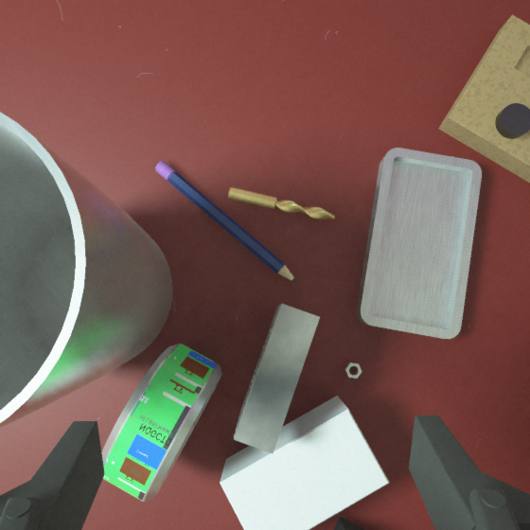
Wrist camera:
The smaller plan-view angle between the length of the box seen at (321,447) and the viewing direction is 64 deg.
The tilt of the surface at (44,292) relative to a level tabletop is 0 deg.
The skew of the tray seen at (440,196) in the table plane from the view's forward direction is 13 deg.
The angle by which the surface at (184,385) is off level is 43 deg.
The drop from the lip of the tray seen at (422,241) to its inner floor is 0.008 m.
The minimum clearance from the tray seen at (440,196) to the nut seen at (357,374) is 0.027 m.
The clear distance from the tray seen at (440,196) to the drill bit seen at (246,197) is 0.026 m.
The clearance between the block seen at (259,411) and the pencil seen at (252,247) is 0.019 m.
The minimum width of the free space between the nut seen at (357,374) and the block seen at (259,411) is 0.035 m.
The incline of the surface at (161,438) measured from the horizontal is 6 deg.
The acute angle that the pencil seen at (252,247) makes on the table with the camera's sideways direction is 41 deg.
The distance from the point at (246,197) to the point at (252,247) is 0.036 m.
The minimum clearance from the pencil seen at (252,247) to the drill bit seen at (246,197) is 0.010 m.
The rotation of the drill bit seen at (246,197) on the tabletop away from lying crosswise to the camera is 14 deg.
